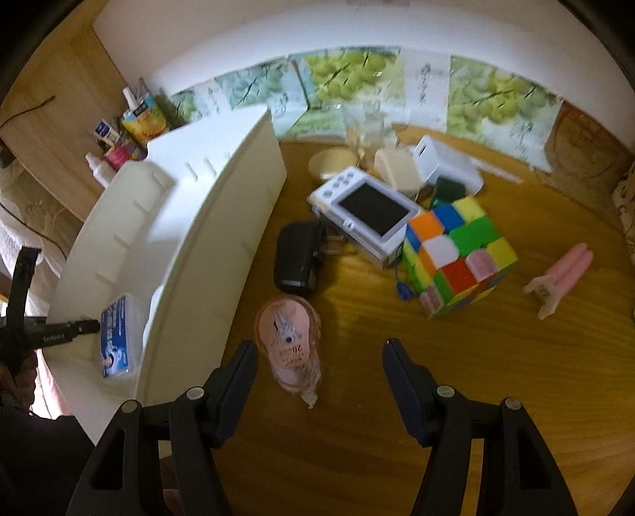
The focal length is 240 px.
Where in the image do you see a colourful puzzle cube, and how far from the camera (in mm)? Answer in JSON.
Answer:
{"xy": [456, 258], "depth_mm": 122}

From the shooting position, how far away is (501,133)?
0.221 meters

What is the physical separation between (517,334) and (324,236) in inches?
6.78

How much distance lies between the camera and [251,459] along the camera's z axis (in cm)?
14.3

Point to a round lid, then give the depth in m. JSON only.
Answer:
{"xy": [331, 165], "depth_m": 0.223}

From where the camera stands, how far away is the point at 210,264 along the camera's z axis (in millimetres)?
149

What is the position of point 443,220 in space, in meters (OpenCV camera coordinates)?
(0.073, -0.036, 0.133)

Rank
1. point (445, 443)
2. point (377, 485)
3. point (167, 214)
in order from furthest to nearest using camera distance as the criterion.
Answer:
1. point (167, 214)
2. point (377, 485)
3. point (445, 443)

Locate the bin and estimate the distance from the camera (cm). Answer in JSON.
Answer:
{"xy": [190, 206], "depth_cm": 27.3}

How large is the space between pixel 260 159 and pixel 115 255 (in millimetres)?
254

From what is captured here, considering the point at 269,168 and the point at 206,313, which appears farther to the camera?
the point at 269,168

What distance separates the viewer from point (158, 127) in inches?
14.03

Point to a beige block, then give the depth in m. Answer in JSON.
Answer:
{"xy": [397, 170], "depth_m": 0.194}

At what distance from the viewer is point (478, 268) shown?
0.382 feet

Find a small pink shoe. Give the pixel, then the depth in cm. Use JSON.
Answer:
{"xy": [292, 341], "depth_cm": 15.9}

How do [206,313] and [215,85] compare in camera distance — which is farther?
[215,85]

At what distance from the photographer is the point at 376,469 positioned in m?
0.127

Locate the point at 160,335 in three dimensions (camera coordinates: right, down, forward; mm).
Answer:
(-84, 29, 106)

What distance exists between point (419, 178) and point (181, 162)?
29.7 cm

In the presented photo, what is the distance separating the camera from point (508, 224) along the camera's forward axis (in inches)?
7.00

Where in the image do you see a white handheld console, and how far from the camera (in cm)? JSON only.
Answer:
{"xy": [367, 212], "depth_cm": 18.1}

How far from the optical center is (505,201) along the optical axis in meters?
0.188

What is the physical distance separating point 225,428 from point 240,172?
0.164 meters
